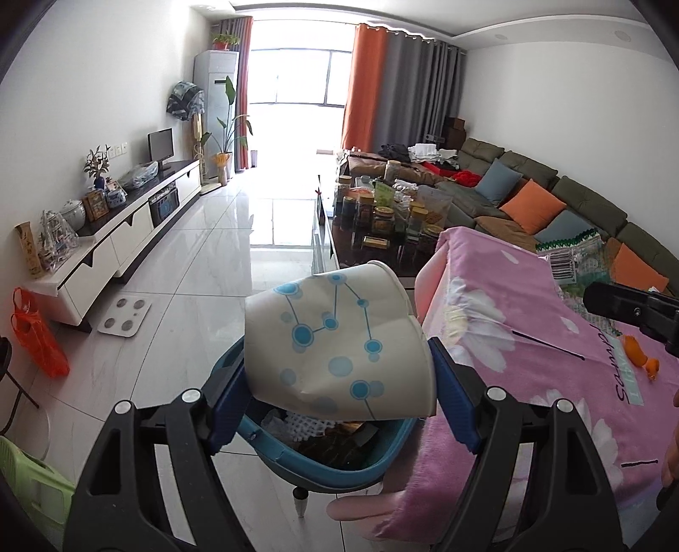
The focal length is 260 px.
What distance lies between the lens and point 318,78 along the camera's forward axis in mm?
3095

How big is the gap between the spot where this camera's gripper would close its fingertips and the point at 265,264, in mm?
1498

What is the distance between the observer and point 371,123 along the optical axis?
3.153 meters

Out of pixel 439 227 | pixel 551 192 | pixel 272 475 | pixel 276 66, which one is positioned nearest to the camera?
pixel 272 475

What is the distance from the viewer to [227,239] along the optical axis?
1.749 m

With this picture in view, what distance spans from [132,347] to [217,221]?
1365 millimetres

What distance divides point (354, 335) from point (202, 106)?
121.06 inches

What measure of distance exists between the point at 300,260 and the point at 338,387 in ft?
5.180

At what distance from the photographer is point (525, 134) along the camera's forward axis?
1.979 meters

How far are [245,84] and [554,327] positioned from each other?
3752 mm

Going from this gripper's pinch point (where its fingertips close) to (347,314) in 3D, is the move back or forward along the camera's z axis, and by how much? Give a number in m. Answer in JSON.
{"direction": "back", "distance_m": 0.027}

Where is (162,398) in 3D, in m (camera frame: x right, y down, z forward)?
(-0.673, 0.465, 0.721)

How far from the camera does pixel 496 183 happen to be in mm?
2005

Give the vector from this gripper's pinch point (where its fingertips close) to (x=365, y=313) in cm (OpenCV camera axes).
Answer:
(1.0, -1.9, -2.6)

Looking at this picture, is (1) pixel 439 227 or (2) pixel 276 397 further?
(1) pixel 439 227

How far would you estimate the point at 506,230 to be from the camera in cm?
152.2

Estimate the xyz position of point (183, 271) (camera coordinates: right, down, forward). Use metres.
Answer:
(-0.964, -0.016, 1.372)

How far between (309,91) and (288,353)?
13.870 feet

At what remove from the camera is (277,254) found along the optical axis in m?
1.657

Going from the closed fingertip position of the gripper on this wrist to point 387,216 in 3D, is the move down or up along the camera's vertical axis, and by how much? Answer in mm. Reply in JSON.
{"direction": "up", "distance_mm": 294}

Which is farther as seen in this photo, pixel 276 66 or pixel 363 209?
pixel 276 66

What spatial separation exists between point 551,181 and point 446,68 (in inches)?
97.50

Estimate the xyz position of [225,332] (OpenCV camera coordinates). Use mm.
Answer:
(-519, 259, 1057)

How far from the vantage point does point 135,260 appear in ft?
4.392

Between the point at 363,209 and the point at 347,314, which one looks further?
the point at 363,209

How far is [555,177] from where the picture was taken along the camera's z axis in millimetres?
1565

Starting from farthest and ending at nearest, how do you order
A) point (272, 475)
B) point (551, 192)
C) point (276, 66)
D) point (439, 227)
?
point (276, 66) → point (551, 192) → point (439, 227) → point (272, 475)
